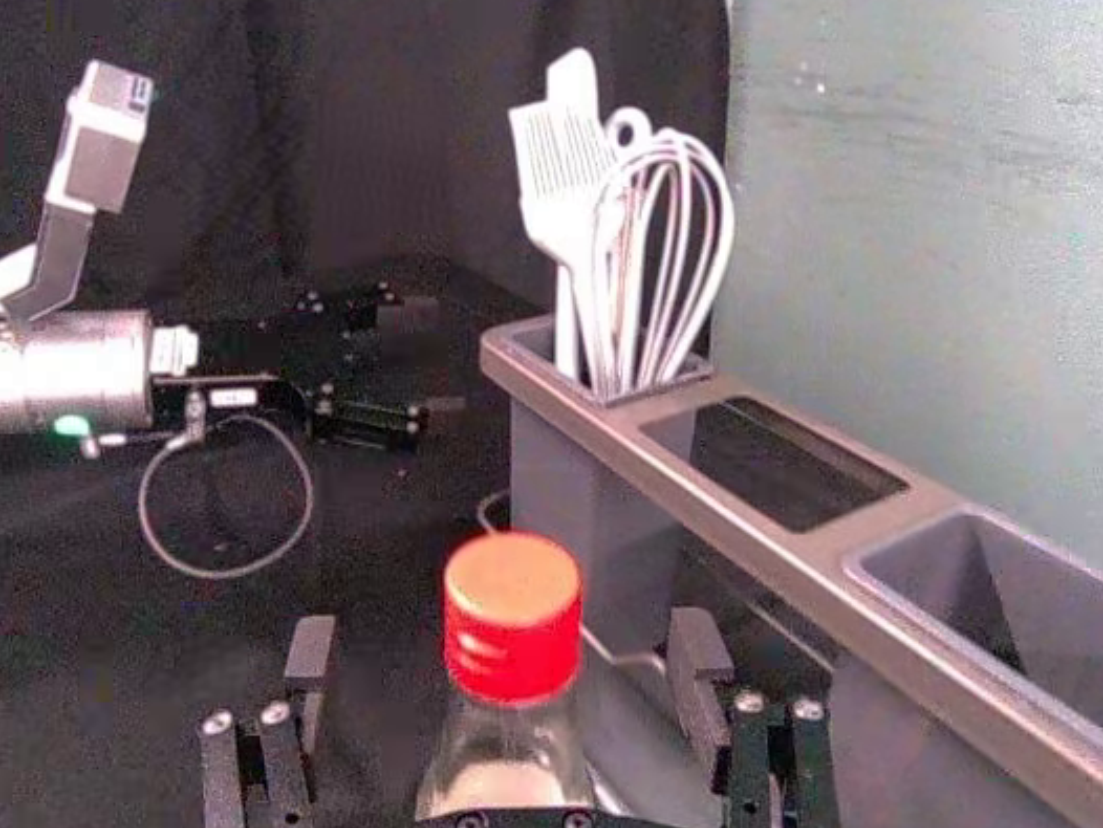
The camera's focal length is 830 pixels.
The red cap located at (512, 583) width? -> I'd put it at 2.8 cm.
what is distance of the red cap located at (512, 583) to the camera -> Looks like 17.2 cm.
